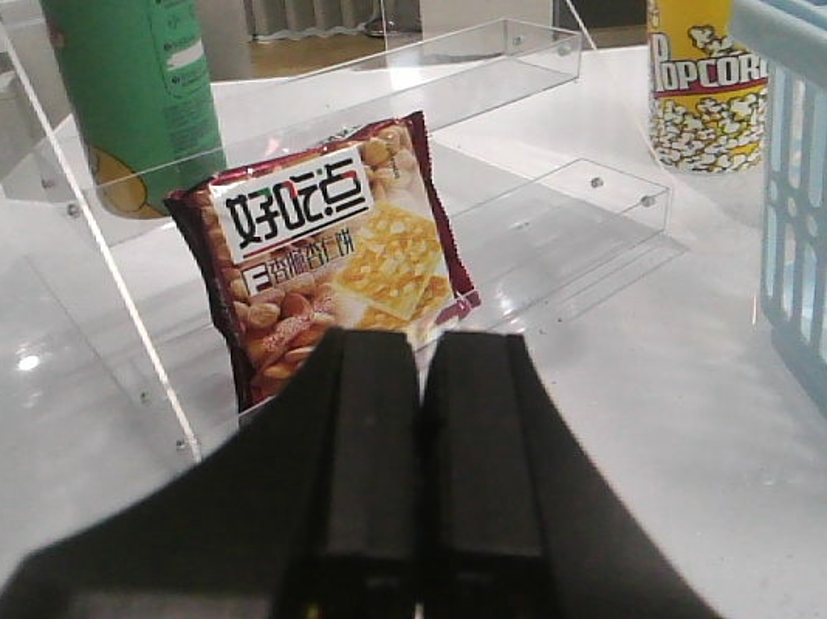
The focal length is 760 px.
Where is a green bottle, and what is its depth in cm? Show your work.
Location: (123, 31)
Endpoints: (55, 59), (199, 21)
Apparent size = sqrt((199 - 55)**2 + (59 - 21)**2) = 149 px
True size ~ 6.5 cm
Depth = focal length * true size / apparent size = 760 * 6.5 / 149 = 33.2 cm
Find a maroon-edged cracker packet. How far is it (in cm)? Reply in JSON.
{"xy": [333, 249], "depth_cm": 37.2}
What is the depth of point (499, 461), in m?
0.083
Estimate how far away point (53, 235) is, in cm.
58.8
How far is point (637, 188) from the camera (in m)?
0.586
